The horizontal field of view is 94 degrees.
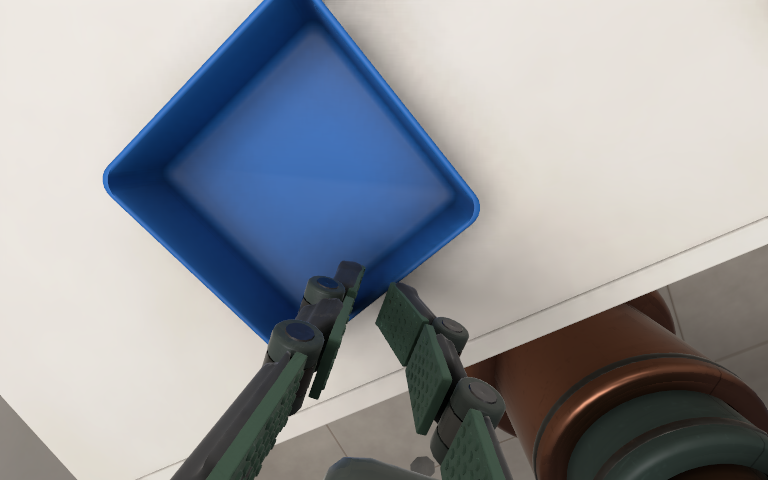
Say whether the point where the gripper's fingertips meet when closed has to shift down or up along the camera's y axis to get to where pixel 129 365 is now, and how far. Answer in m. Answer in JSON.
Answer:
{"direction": "down", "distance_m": 0.052}

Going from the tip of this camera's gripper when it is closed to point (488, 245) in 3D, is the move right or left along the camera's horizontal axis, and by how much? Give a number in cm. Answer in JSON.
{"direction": "right", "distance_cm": 6.7}

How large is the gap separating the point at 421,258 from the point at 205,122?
0.139 metres

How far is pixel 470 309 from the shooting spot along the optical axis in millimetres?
237

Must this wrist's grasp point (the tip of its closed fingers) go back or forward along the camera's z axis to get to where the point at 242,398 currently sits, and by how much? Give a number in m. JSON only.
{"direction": "back", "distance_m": 0.080}

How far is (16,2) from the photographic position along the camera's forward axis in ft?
0.624

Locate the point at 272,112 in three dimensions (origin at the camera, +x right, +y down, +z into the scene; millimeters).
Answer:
(-62, -71, 202)

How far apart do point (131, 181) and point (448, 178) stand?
0.163 m

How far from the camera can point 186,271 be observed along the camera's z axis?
231mm

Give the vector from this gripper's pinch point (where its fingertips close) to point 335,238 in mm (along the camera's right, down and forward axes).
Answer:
(-28, -35, 53)

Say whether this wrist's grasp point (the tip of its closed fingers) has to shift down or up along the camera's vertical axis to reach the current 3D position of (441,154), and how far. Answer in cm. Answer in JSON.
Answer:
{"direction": "up", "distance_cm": 7.3}

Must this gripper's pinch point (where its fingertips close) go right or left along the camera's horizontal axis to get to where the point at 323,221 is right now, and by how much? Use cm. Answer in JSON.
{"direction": "left", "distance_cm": 3.5}

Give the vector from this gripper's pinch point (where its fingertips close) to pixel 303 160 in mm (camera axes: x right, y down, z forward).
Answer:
(-45, -80, 40)

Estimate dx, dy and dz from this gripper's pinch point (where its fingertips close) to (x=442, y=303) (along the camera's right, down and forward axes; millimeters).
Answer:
(40, 7, 67)

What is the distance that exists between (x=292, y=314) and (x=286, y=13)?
16.0cm

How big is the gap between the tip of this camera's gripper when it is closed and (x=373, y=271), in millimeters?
50

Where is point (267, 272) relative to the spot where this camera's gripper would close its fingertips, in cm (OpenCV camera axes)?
(-7.2, -1.4, 5.8)

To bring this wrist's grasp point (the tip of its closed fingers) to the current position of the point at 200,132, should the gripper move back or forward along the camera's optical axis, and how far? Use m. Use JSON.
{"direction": "forward", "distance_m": 0.033}

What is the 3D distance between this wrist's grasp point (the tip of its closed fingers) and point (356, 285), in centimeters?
2.0

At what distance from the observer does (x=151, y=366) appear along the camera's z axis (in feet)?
0.819
